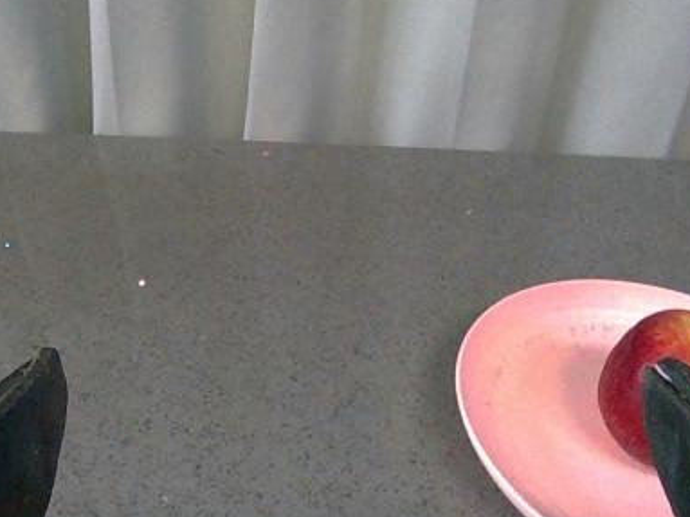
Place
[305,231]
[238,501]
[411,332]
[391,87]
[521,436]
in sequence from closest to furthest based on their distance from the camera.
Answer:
1. [238,501]
2. [521,436]
3. [411,332]
4. [305,231]
5. [391,87]

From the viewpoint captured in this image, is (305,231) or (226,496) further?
(305,231)

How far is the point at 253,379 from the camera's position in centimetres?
44.1

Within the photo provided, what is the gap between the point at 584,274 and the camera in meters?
0.556

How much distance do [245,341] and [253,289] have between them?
58 mm

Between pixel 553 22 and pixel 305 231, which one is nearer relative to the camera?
pixel 305 231

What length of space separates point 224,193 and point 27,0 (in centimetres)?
25.9

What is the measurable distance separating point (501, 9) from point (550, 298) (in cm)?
28.9

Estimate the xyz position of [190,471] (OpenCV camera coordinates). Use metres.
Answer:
(-0.083, 0.113, 0.382)

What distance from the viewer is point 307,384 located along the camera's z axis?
17.37 inches

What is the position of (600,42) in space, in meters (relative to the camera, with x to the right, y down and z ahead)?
(0.236, -0.201, 0.679)

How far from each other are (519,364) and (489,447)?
85mm

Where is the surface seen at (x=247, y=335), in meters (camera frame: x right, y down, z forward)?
(-0.065, 0.051, 0.475)

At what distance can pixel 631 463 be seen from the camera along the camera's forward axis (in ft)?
1.324

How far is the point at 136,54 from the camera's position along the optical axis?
2.179 feet

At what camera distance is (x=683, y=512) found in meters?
0.096

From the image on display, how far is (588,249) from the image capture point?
587mm

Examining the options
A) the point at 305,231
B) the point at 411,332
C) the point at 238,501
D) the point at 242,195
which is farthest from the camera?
the point at 242,195

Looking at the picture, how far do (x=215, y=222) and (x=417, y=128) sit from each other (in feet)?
0.783

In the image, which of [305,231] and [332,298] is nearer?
[332,298]

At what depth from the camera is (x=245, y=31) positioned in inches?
26.34

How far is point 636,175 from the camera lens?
70.1 centimetres

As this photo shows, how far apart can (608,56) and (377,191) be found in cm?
25.4
